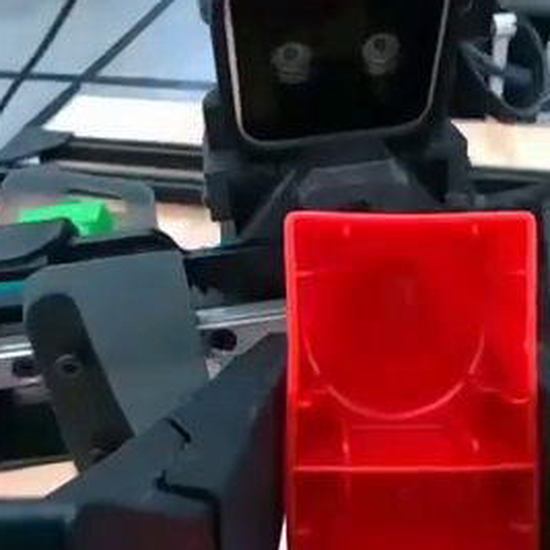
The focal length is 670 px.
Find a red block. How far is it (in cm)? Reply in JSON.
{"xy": [413, 285], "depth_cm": 8.5}
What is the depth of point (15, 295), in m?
0.141
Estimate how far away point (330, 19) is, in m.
0.134
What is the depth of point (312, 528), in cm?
8.6
